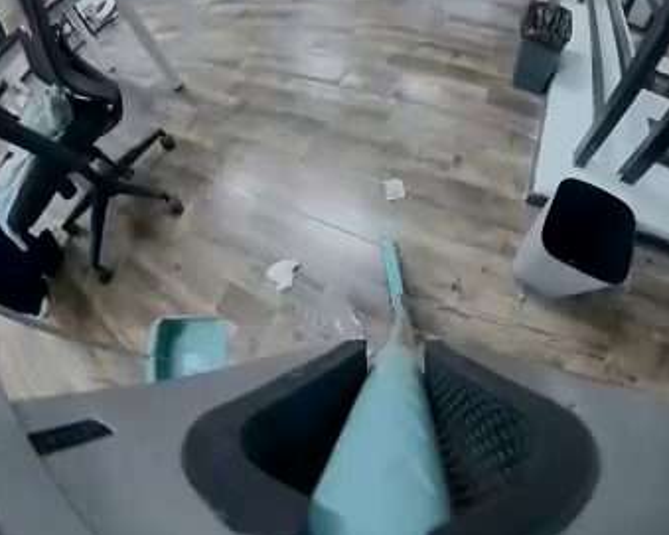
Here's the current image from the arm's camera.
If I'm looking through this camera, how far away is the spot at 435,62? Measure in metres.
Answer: 1.103 metres.
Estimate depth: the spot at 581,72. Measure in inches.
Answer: 28.7 inches.
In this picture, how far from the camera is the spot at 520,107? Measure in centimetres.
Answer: 88.4 centimetres.
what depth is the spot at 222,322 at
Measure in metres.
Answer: 1.000 metres.
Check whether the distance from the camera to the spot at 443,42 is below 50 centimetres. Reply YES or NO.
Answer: NO.
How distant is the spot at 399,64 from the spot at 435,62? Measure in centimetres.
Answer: 17.3 centimetres.
